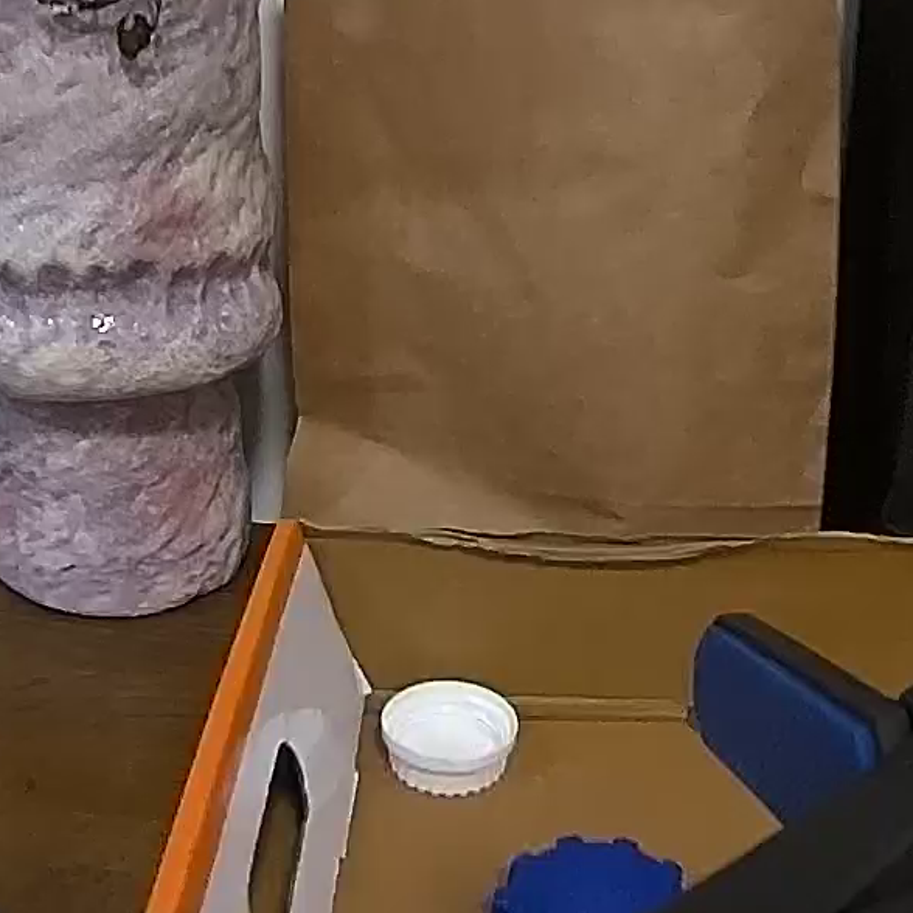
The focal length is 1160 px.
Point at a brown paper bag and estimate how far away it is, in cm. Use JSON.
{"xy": [562, 132], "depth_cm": 40.1}
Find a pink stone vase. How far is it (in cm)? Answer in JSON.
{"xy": [97, 238], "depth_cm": 37.3}
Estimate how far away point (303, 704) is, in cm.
31.0
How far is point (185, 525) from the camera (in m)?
0.435
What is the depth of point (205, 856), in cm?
22.0
